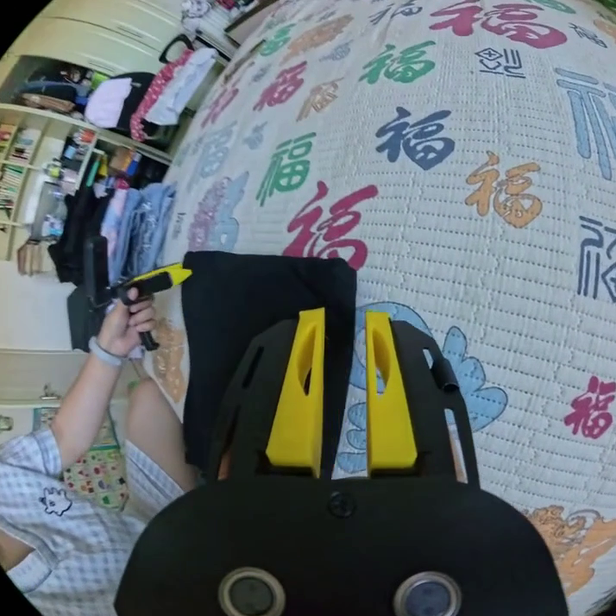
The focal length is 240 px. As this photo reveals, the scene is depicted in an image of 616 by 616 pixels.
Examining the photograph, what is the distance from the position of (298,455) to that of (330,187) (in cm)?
23.9

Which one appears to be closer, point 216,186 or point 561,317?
point 561,317

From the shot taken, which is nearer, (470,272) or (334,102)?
(470,272)

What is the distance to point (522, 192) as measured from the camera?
0.396 ft

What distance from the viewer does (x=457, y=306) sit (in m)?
0.151

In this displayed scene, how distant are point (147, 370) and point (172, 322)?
8.35 inches

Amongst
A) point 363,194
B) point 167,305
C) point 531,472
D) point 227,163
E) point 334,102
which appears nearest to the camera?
point 531,472

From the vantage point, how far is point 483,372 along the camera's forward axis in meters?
0.135

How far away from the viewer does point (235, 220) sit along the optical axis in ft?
1.095

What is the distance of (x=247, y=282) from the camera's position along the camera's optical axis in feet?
0.933

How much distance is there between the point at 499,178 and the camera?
5.19 inches

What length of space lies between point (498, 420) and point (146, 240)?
0.694 m

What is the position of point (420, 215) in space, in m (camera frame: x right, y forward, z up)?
(0.088, 0.172, 0.076)

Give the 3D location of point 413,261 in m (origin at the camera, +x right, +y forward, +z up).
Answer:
(0.081, 0.174, 0.037)

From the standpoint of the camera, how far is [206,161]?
1.474 feet

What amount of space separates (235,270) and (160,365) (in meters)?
0.343

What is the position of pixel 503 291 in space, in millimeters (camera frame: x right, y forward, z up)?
(133, 131, 13)

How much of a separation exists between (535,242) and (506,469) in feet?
0.556

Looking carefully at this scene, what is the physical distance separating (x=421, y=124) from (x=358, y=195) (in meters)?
0.094

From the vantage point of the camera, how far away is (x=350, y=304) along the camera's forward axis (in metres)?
0.201

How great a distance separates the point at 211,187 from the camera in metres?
0.404

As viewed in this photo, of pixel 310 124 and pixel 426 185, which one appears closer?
pixel 426 185

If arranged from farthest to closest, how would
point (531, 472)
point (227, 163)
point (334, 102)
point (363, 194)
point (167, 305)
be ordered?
point (167, 305) > point (227, 163) > point (334, 102) > point (363, 194) > point (531, 472)
